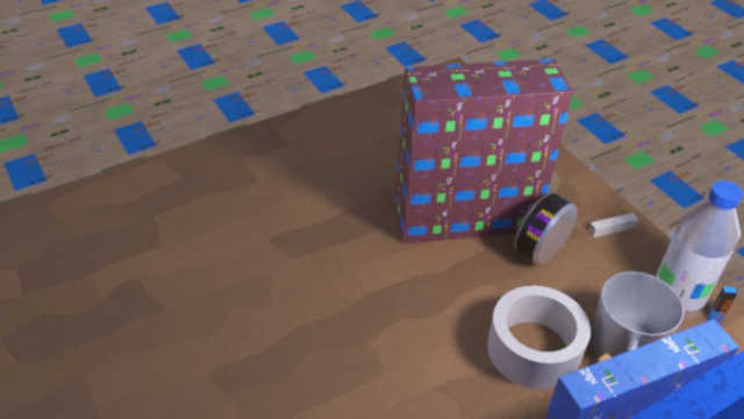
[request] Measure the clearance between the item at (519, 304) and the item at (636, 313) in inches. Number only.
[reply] 0.4
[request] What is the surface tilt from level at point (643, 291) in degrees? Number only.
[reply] 86
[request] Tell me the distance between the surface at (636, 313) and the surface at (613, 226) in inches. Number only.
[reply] 5.6
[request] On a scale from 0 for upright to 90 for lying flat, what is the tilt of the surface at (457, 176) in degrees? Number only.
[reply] 0
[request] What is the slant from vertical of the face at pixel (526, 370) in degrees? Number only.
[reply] 0
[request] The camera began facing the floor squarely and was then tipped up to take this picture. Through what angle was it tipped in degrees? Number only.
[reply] 46
